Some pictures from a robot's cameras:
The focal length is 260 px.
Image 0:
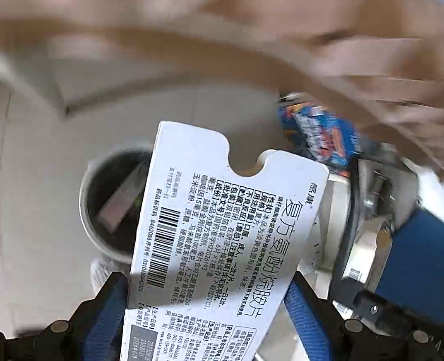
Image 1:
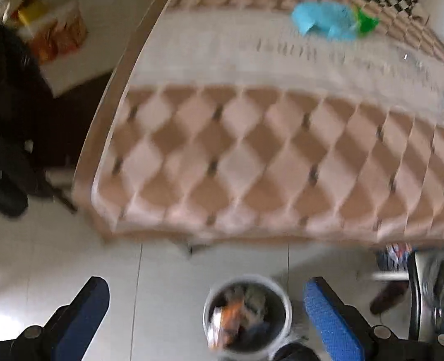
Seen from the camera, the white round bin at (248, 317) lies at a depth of 67.3 centimeters.
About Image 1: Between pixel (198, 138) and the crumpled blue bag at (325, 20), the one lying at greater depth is the crumpled blue bag at (325, 20).
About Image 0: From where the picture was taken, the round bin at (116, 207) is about 52.0 centimeters away.
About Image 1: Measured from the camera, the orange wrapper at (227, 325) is 59.4 centimeters away.
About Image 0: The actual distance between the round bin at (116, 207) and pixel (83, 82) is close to 42.6 centimeters.
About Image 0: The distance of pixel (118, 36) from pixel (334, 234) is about 122.7 centimeters.
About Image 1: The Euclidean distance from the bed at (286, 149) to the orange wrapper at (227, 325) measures 51.6 centimeters.
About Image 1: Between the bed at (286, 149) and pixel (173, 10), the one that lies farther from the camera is pixel (173, 10).
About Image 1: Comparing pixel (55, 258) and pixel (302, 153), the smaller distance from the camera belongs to pixel (302, 153).
